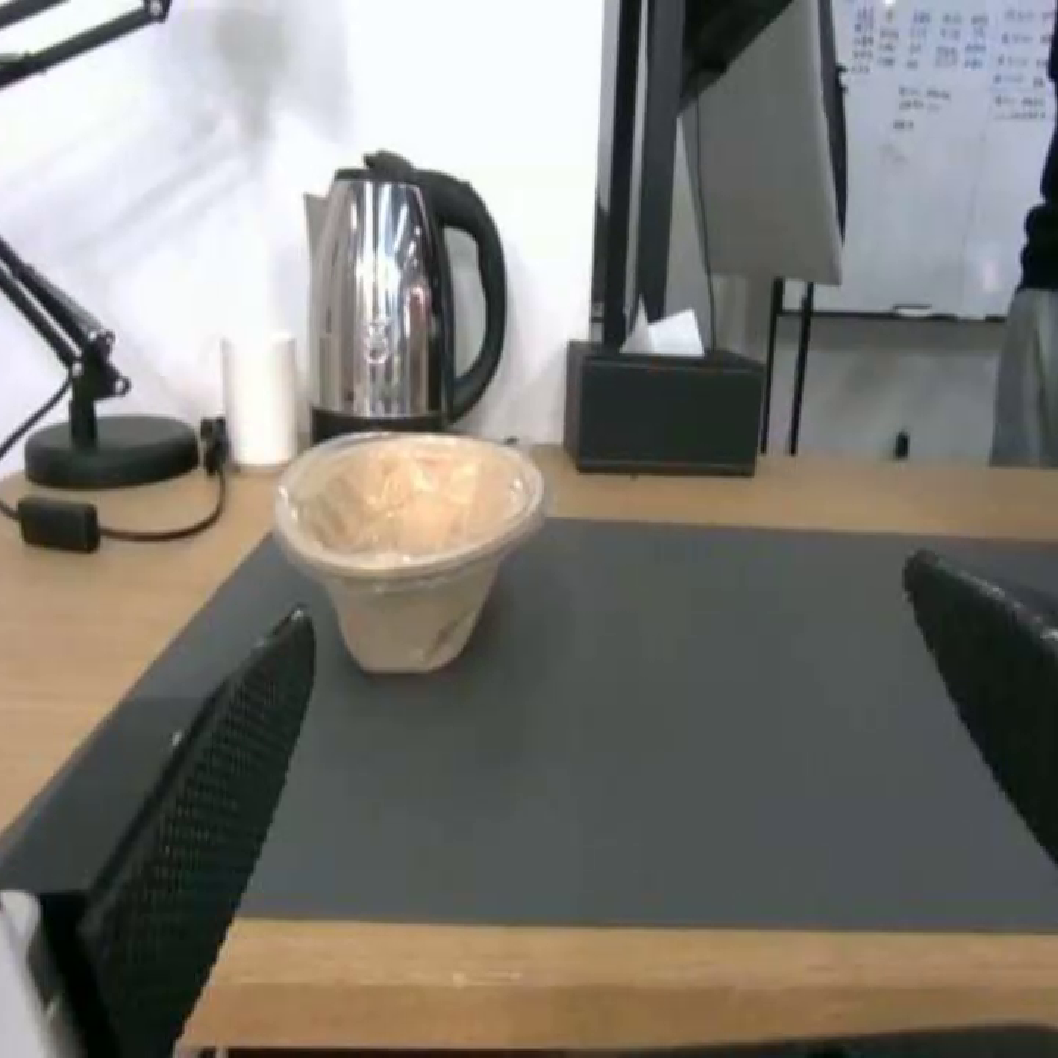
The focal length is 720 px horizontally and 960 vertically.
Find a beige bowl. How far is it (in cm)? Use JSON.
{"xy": [401, 519], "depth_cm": 46.8}
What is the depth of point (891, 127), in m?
2.480
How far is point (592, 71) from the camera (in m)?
0.785
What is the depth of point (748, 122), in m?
1.742
